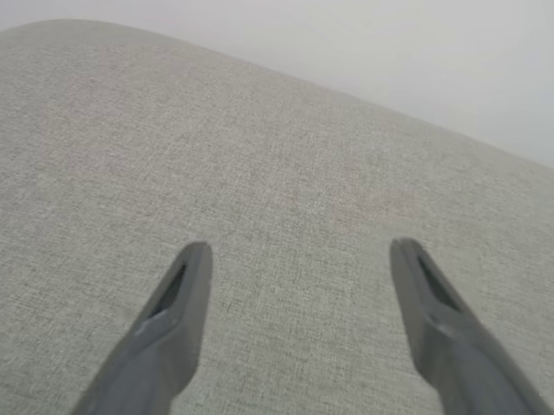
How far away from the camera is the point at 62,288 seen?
18.0 cm

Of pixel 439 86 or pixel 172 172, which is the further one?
pixel 439 86

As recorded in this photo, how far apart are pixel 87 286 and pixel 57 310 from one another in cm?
1.4

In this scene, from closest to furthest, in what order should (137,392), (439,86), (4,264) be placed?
1. (137,392)
2. (4,264)
3. (439,86)

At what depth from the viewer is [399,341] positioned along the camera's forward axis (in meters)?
0.190

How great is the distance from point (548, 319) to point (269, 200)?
6.07 inches

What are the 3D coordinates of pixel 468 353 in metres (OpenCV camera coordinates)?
(0.030, 0.023, 0.069)

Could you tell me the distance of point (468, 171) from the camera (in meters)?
0.319

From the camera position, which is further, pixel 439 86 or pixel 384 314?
pixel 439 86

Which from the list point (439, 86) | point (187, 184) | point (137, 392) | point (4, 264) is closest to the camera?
point (137, 392)

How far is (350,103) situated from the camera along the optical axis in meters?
0.369

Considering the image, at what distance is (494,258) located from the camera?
0.244m

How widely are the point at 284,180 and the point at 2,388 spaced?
16.2 centimetres

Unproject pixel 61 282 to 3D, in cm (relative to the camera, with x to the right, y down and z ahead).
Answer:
(-8.5, 2.9, 18.2)

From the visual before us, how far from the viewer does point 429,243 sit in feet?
0.793

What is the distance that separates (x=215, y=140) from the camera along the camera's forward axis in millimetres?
279

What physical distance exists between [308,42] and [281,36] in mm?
33

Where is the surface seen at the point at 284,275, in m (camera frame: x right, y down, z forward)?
(0.004, 0.031, 0.205)

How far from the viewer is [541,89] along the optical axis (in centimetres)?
51.7

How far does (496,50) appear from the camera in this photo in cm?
50.0

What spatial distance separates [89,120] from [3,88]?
70 millimetres

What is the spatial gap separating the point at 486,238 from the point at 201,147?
0.578 ft

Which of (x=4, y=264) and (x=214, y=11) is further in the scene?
(x=214, y=11)
